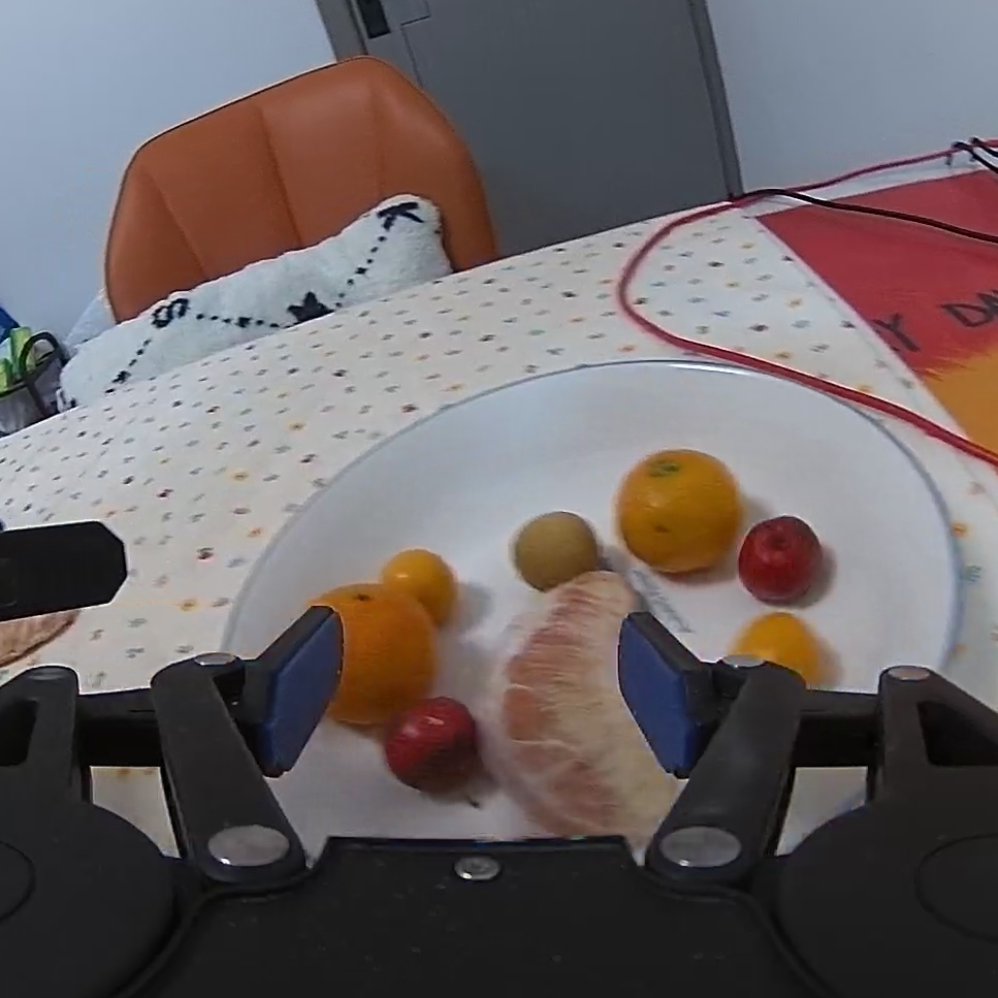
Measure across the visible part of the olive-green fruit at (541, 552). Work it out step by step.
Real size ~ 2.7 cm
Opposite edges: (513, 565), (593, 531)
Size in the image = sqrt((593 - 513)**2 + (565 - 531)**2) = 87 px
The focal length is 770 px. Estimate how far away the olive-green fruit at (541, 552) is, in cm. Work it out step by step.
Distance from the camera = focal length * real size / size in the image = 770 * 2.7 / 87 = 23.9 cm
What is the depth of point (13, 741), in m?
0.073
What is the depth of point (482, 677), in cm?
22.3
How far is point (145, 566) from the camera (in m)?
0.332
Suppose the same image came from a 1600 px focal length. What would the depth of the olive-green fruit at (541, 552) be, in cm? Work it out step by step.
Distance from the camera = focal length * real size / size in the image = 1600 * 2.7 / 87 = 49.7 cm
